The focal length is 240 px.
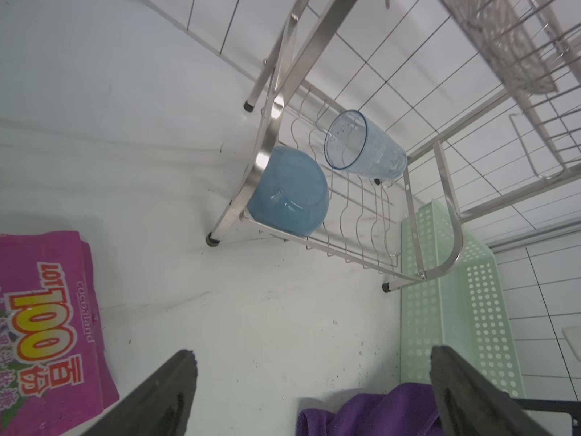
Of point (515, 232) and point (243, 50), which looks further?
point (515, 232)

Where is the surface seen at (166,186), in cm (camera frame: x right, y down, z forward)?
(-14.8, -3.6, 30.3)

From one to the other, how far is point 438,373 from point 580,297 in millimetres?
816

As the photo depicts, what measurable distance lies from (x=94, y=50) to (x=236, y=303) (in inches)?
13.59

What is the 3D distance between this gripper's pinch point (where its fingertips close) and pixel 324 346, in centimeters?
27.0

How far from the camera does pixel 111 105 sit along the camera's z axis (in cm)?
30.4

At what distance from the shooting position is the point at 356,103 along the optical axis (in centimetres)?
48.2

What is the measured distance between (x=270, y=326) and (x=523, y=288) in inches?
29.83

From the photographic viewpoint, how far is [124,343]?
226mm

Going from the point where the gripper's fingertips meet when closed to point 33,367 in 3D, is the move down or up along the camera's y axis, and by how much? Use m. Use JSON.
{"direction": "down", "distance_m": 0.040}

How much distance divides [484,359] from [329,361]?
420mm

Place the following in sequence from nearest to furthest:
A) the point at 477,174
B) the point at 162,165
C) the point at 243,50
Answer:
the point at 162,165
the point at 243,50
the point at 477,174

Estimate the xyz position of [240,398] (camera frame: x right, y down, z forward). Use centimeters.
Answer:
(-5.2, 17.8, 26.0)

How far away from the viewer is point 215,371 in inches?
10.09

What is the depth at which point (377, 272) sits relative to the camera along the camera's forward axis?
17.64 inches

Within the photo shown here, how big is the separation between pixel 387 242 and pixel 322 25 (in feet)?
1.310

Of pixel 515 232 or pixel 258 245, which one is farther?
pixel 515 232

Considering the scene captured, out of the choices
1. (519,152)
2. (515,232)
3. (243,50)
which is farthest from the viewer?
(515,232)

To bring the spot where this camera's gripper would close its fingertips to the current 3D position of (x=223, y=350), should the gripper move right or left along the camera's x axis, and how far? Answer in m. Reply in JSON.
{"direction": "left", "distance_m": 0.076}

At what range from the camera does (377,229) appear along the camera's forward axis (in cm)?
48.9

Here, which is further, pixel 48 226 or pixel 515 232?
pixel 515 232

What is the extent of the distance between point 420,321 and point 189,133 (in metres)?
0.459

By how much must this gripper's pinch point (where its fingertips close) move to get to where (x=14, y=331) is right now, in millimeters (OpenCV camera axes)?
(-184, 19, 73)

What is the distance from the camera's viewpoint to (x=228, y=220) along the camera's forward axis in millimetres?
262

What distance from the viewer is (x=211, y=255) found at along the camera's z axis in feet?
0.968

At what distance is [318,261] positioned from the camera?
0.381 meters

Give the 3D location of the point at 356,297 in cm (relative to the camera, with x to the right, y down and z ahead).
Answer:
(11.1, 12.3, 39.9)
